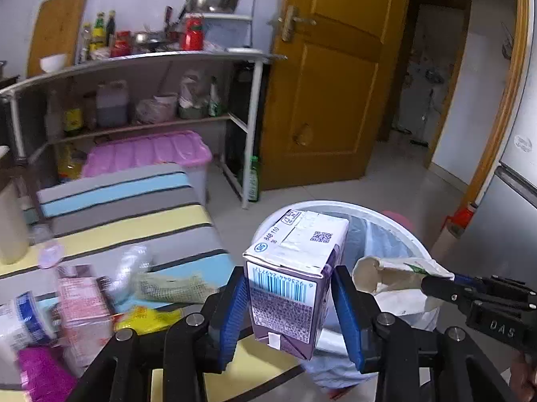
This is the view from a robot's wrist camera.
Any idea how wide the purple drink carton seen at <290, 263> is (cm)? It measures about 4 centimetres.
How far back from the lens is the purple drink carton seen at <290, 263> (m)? The depth is 0.10 metres.
